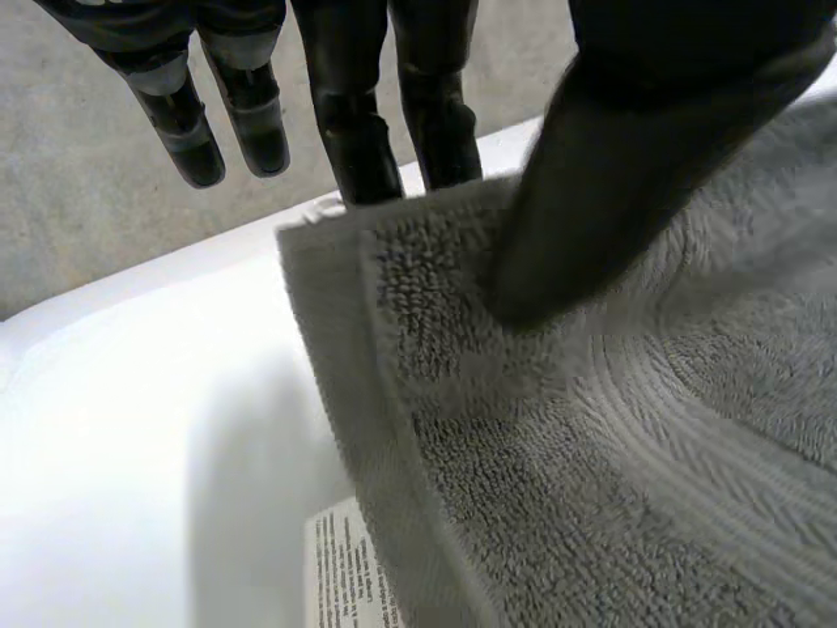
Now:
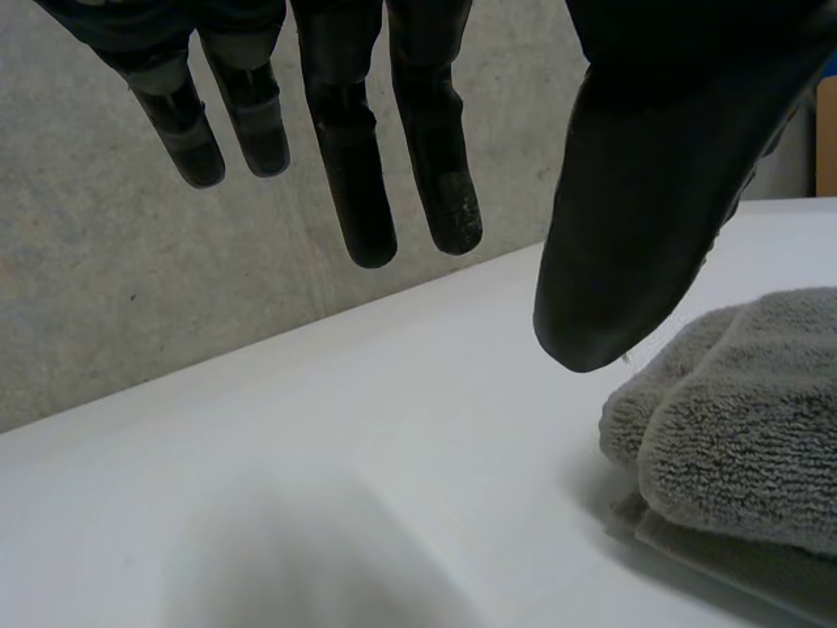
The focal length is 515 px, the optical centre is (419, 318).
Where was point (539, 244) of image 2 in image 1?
hidden
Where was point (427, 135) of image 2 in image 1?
moved
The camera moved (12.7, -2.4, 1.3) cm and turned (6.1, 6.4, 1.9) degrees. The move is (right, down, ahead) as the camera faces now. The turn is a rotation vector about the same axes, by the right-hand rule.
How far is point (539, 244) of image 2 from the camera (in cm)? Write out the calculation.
Same point in image 1: hidden, so can't triangulate
Depth by eye ≈ 84.5 cm
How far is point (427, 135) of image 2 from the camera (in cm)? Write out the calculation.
Same point in image 1: it moved, so can't triangulate
Depth by eye ≈ 14.2 cm
